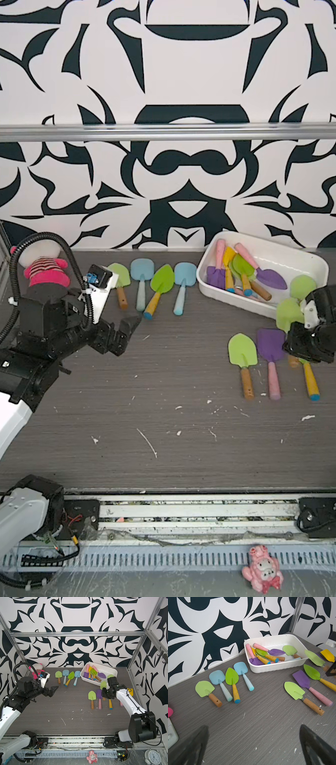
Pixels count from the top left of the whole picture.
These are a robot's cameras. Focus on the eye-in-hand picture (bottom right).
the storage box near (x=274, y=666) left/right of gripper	right
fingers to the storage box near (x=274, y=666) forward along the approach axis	39.7 centimetres
